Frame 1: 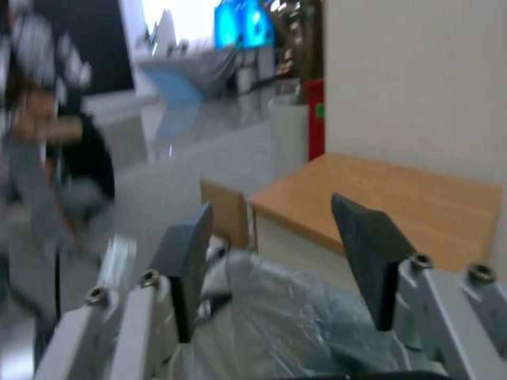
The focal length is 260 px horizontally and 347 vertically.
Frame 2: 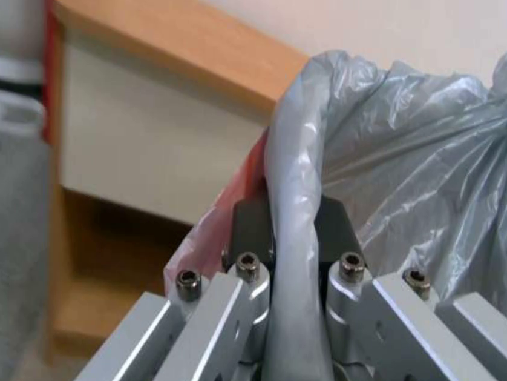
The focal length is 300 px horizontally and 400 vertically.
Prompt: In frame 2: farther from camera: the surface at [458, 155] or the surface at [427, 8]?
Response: The surface at [427, 8].

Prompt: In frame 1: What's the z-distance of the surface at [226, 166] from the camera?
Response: 219 centimeters.

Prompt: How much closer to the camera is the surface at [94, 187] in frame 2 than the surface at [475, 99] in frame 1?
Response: 18 centimeters.

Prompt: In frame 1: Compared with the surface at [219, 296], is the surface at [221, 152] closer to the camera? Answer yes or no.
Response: No.

